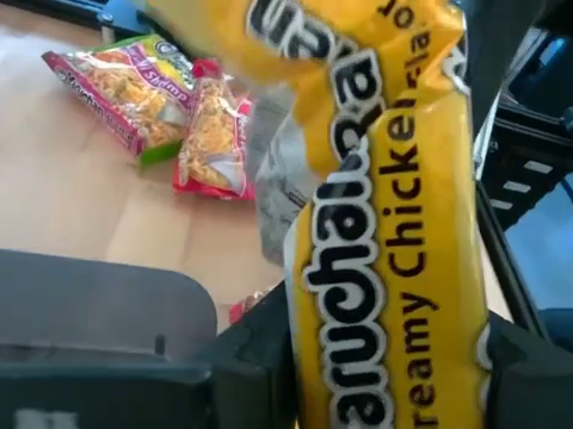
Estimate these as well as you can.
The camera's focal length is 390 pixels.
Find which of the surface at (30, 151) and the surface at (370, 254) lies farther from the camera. surface at (30, 151)
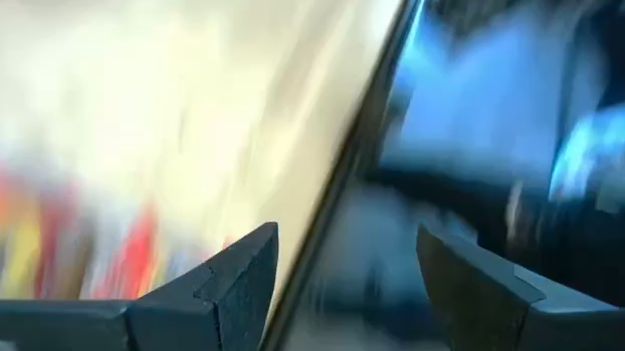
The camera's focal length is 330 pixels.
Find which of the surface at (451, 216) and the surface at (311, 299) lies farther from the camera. surface at (451, 216)
